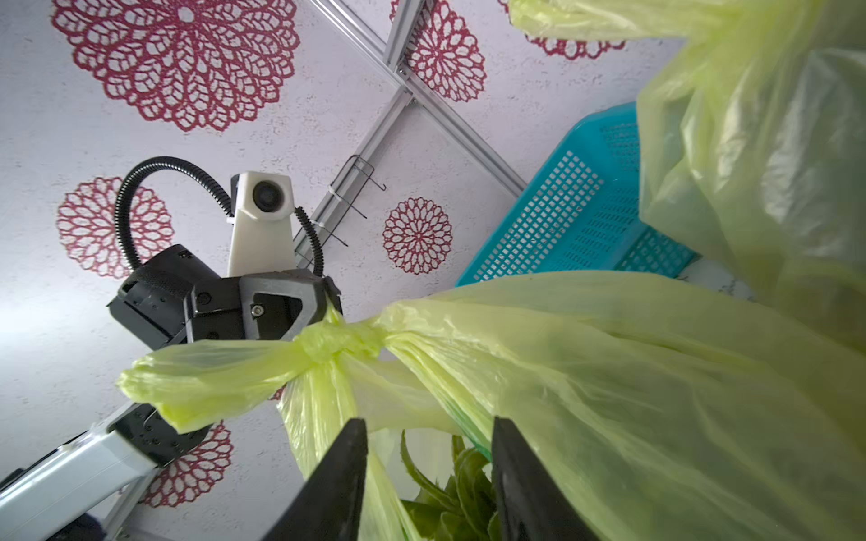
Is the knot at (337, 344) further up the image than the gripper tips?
Yes.
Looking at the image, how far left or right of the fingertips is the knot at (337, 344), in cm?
Seen from the wrist camera, the knot at (337, 344) is offset from the fingertips by 4.4 centimeters left.
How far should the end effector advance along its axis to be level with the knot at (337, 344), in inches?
For the fingertips to be even with the knot at (337, 344), the arm must advance 1.9 inches.
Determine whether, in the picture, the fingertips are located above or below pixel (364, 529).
The fingertips appear above pixel (364, 529) in the picture.
